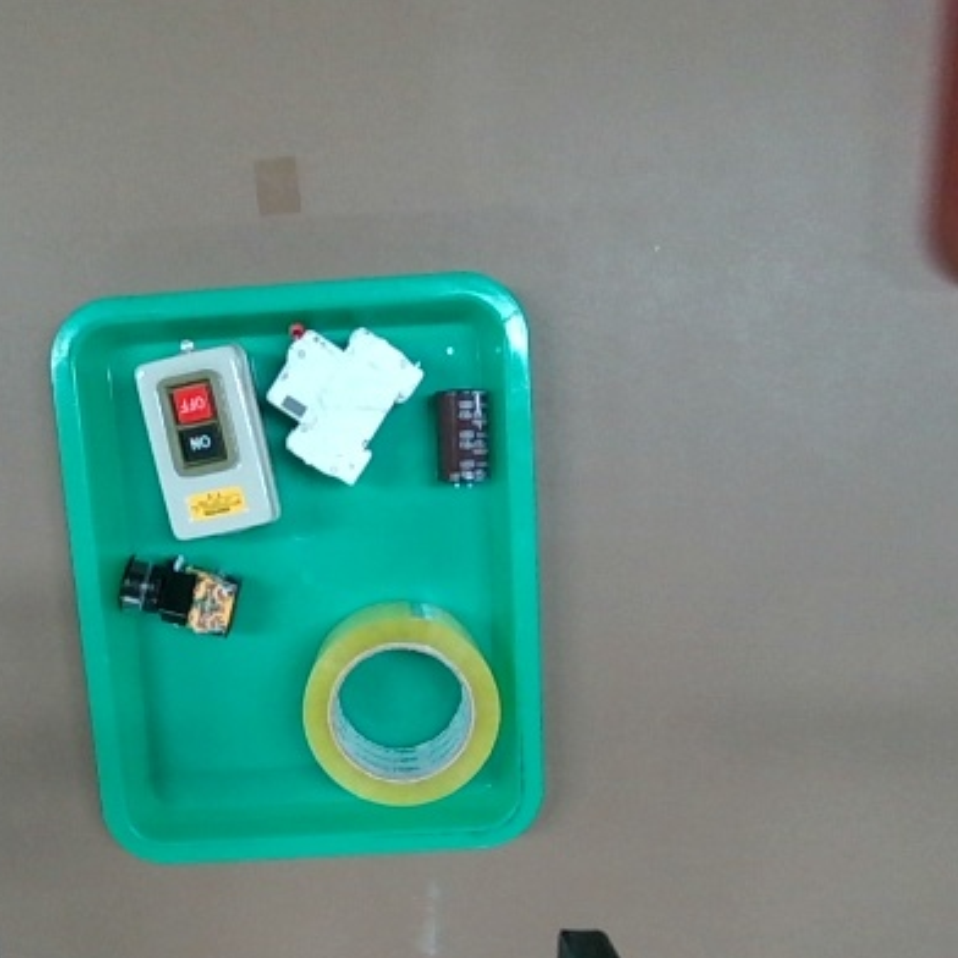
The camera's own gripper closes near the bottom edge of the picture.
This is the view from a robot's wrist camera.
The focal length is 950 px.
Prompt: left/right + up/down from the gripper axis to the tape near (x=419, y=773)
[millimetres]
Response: Right by 54 millimetres / down by 75 millimetres

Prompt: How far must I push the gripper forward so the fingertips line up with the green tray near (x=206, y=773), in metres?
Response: 0.42 metres

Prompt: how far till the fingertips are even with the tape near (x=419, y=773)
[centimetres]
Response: 38 centimetres

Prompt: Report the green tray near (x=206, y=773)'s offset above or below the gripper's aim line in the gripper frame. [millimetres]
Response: Down by 87 millimetres

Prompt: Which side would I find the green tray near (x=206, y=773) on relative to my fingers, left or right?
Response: Left

